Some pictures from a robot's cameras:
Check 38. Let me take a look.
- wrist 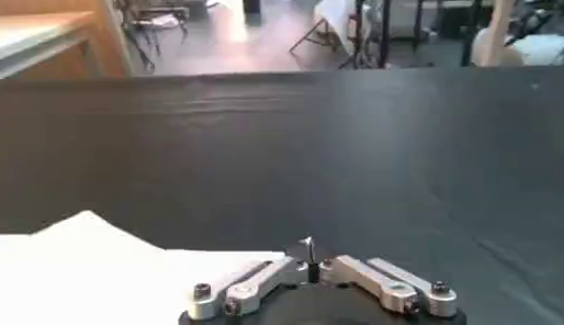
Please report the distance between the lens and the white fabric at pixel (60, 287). 21.9 centimeters
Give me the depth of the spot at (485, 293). 19.3 centimeters
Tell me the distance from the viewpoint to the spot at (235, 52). 351.3 centimeters
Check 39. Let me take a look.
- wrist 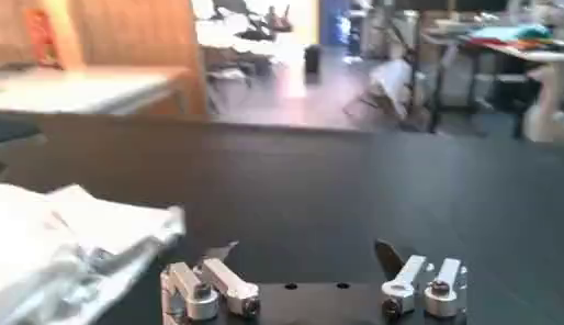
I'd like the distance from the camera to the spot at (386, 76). 329.5 centimeters
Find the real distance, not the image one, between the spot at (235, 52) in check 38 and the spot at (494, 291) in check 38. 355.8 centimeters
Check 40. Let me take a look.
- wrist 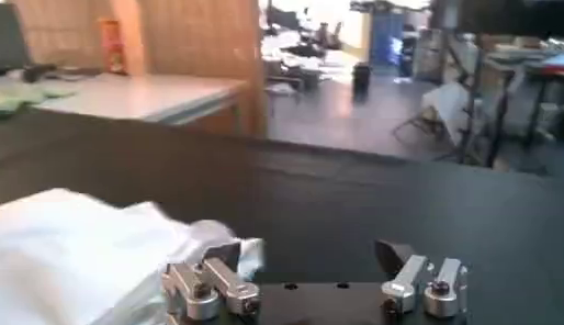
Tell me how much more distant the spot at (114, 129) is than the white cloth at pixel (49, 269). 45.2 centimeters
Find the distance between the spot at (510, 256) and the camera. 34.4 centimeters
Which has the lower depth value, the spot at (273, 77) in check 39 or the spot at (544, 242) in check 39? The spot at (544, 242) in check 39
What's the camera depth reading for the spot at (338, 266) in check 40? 33.5 centimeters
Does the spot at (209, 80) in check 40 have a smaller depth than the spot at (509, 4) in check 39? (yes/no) Yes
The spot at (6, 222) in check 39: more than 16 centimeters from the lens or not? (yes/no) Yes
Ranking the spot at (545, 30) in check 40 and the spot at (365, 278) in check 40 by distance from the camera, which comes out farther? The spot at (545, 30) in check 40
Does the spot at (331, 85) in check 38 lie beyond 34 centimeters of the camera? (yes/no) Yes
